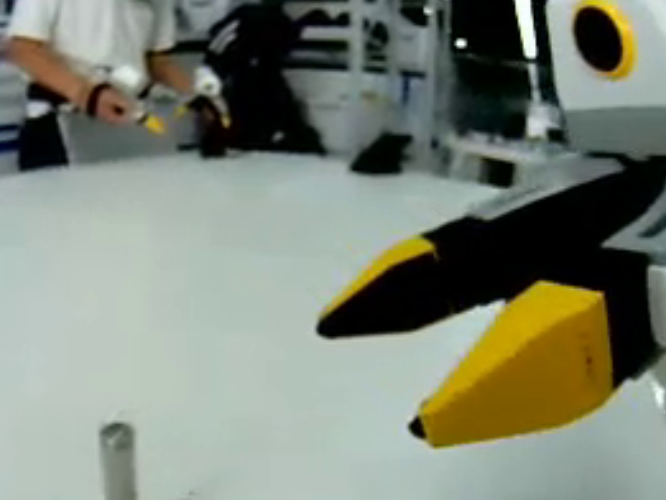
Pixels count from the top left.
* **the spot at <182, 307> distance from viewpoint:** 41 centimetres
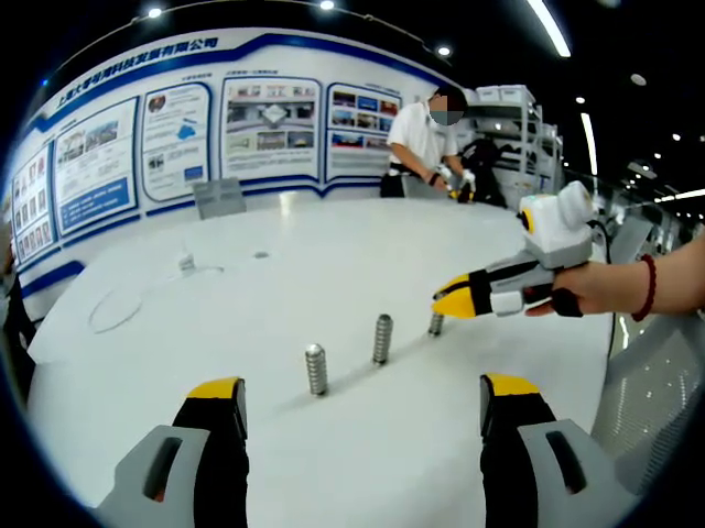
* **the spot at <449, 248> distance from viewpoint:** 56 centimetres
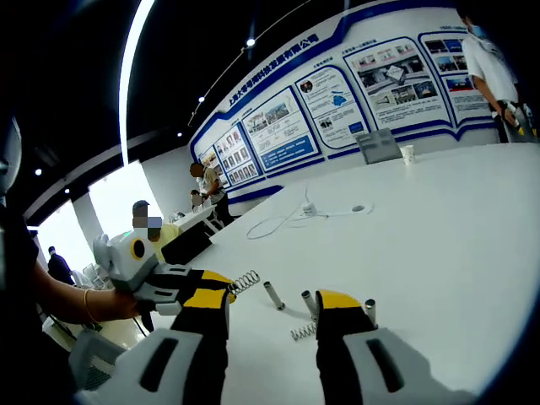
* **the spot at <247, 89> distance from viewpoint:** 243 centimetres
